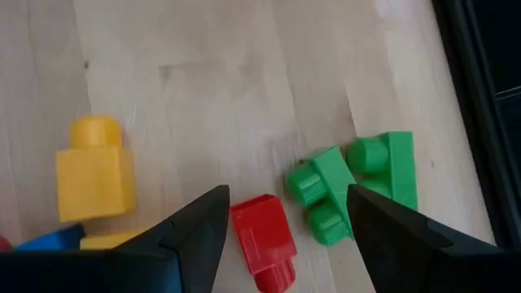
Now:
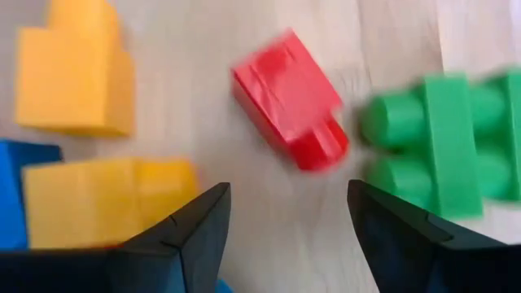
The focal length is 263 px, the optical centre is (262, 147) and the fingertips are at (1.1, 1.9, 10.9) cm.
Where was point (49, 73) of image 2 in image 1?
[80, 181]
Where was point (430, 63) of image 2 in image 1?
[346, 126]
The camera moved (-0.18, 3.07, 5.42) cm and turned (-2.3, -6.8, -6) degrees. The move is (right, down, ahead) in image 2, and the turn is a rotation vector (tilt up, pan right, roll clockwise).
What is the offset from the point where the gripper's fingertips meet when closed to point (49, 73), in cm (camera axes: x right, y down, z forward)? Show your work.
Same point in image 1: (80, 181)
Lens distortion: small
Corrected for the turn = (80, 181) rotated by (2.3, 6.8, 6) degrees = (121, 152)
Parallax in y = 152 - 73 = 79 px
Pixels from centre = 152 - 147 = 5 px
Depth = (focal length * move down - pixels from centre * move ahead) / parallax = (263 * 3.07 - 5 * 5.42) / 79 = (807.41 - 27.1) / 79 = 780.31 / 79 = 9.9 cm
Right of the camera = (x - centre x) * depth / focal length = (49 - 262) * 9.9 / 263 = -8.0 cm
Down from the camera = (y - centre y) * depth / focal length = (73 - 147) * 9.9 / 263 = -2.8 cm
From the fingertips = (right, down, depth) - fingertips = (-8.0, -2.8, 9.9) - (1.1, 1.9, 10.9) = (-9.1, -4.7, -1.0) cm
Between the fingers? no
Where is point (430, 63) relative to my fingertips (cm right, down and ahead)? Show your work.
Same point in image 1: (346, 126)
Lens distortion: small
Corrected for the turn = (346, 126) rotated by (2.3, 6.8, 6) degrees = (385, 125)
Parallax in y = 125 - 63 = 62 px
Pixels from centre = 125 - 147 = -22 px
Depth = (focal length * move down - pixels from centre * move ahead) / parallax = (263 * 3.07 - (-22) * 5.42) / 62 = (807.41 - (-119.24)) / 62 = 926.65 / 62 = 14.9 cm
Right of the camera ~ 9.6 cm
Down from the camera ~ -4.9 cm
From the fingertips = (right, down, depth) - fingertips = (9.6, -4.9, 14.9) - (1.1, 1.9, 10.9) = (8.5, -6.8, 4.0) cm
Between the fingers? no
